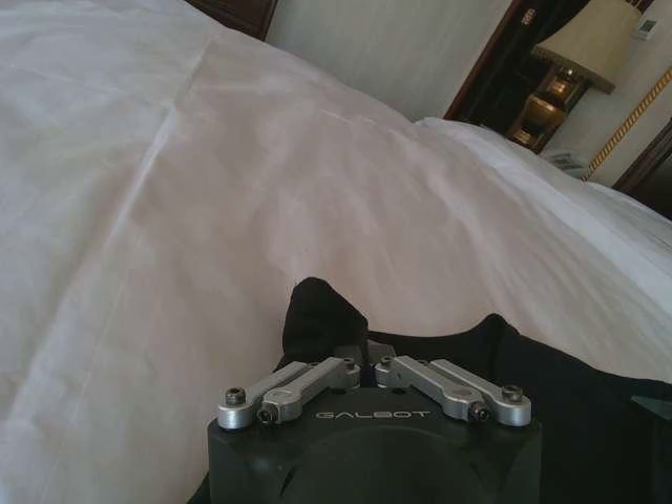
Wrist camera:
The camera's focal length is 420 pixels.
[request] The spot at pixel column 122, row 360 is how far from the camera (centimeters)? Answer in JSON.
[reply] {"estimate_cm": 17.2}
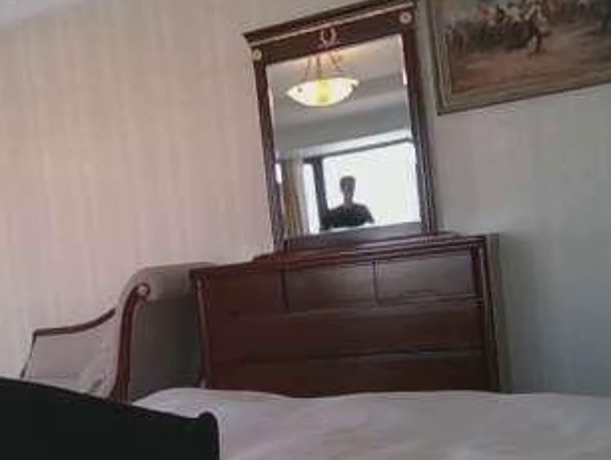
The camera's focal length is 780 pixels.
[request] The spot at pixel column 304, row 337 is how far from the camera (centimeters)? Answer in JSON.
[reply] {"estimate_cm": 307.3}
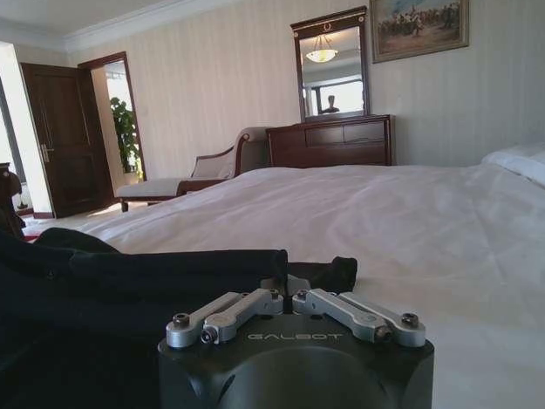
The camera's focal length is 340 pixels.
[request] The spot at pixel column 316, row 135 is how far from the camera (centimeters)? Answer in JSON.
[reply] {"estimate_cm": 317.5}
